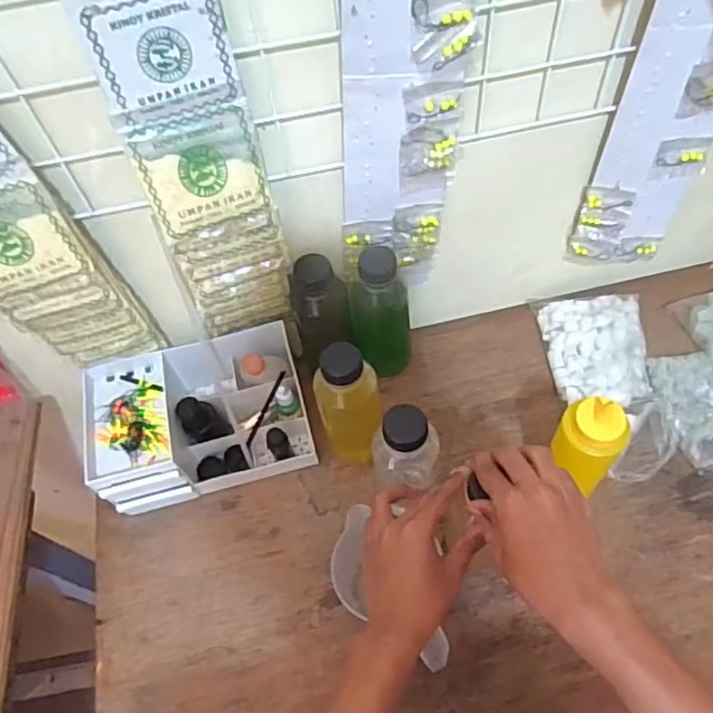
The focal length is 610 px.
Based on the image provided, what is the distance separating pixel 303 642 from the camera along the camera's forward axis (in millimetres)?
606

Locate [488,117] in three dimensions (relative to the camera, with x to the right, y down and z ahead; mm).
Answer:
(119, -212, 552)

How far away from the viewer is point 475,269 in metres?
0.74

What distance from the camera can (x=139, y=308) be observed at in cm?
63.8

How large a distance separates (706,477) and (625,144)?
371mm

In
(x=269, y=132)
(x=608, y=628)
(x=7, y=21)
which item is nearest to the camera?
(x=608, y=628)

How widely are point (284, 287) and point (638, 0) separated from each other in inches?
15.77

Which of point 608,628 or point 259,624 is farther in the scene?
point 259,624

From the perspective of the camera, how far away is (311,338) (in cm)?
67.5

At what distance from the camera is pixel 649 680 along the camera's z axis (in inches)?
13.96

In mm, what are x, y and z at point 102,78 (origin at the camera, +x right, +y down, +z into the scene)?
(-167, -183, 425)

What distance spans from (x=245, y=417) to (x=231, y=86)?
378 mm

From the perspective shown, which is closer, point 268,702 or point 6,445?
point 268,702

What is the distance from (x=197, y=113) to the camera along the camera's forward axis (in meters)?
0.47

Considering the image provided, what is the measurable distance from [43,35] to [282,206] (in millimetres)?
231

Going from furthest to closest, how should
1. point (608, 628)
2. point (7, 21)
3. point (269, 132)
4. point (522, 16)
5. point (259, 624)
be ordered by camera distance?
point (259, 624)
point (269, 132)
point (522, 16)
point (7, 21)
point (608, 628)

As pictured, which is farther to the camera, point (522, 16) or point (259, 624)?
point (259, 624)

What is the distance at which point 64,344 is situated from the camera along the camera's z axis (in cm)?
62.3

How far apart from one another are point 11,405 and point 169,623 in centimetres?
28.8

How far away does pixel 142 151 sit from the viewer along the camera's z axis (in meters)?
0.47

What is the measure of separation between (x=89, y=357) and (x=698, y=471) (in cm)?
67.5

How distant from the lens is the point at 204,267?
56.7cm

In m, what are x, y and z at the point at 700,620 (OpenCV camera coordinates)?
(0.345, 0.265, 0.577)
